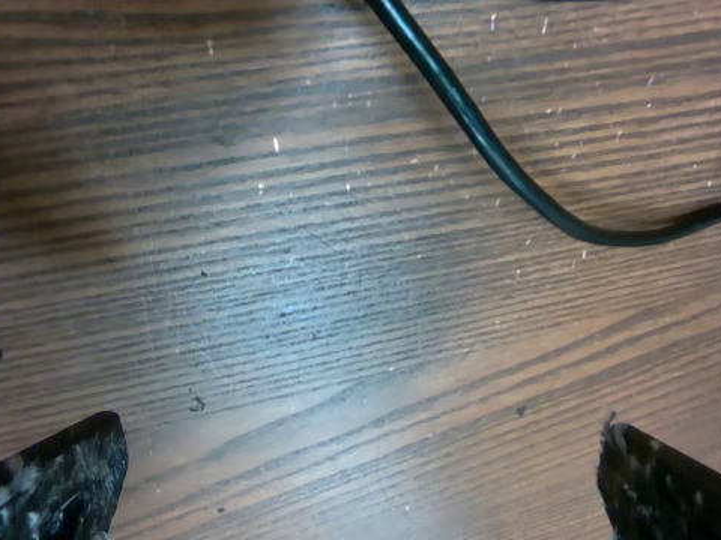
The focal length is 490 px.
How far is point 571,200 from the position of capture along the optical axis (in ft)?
0.44

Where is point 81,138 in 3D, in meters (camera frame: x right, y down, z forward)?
(-0.055, -0.026, 0.098)

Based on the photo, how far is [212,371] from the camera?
0.451ft

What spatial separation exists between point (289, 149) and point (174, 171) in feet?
0.08

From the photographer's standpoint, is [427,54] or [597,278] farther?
[597,278]

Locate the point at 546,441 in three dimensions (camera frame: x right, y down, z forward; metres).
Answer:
(0.077, 0.072, 0.201)

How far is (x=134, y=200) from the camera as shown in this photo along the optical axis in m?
0.11

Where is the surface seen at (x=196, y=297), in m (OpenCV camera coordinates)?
(-0.041, 0.007, 0.123)

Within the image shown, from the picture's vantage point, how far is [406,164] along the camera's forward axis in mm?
117

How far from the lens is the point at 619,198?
139 millimetres

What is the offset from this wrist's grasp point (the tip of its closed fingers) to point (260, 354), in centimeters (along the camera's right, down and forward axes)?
(-2.9, -1.0, 4.3)

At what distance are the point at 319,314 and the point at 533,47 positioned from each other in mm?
85

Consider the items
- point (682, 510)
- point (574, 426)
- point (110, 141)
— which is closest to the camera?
point (682, 510)

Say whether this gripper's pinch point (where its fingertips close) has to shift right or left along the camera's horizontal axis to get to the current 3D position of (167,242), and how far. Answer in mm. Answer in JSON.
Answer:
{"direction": "left", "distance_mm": 46}

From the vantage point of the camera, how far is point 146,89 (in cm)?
9.5

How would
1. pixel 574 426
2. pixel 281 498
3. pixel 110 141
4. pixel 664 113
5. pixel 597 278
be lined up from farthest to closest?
pixel 574 426
pixel 281 498
pixel 597 278
pixel 664 113
pixel 110 141

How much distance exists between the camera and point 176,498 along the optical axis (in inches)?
6.44

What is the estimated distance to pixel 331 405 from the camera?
0.516 ft

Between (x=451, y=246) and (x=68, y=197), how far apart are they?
0.09 metres

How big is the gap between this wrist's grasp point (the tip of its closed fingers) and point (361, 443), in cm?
8.0

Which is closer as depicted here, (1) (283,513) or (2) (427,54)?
(2) (427,54)

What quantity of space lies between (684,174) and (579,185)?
1.39 inches

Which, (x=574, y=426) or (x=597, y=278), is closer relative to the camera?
(x=597, y=278)

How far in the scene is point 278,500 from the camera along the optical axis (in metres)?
0.18

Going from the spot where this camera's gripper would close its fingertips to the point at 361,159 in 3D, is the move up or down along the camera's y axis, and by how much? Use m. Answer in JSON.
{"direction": "up", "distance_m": 0.060}

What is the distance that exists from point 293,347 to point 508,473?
0.12 metres

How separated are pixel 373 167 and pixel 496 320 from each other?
2.70 inches
